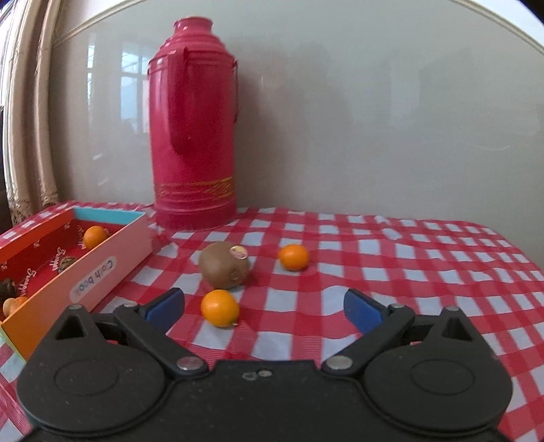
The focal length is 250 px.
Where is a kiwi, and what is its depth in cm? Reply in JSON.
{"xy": [223, 263], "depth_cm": 25.5}
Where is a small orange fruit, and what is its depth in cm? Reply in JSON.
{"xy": [220, 309], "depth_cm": 20.6}
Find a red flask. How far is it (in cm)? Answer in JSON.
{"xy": [193, 74], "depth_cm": 30.5}
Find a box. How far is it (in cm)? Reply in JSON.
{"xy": [65, 227], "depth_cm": 32.4}
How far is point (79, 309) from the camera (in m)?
0.075
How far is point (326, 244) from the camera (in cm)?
36.4
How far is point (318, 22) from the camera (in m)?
0.367
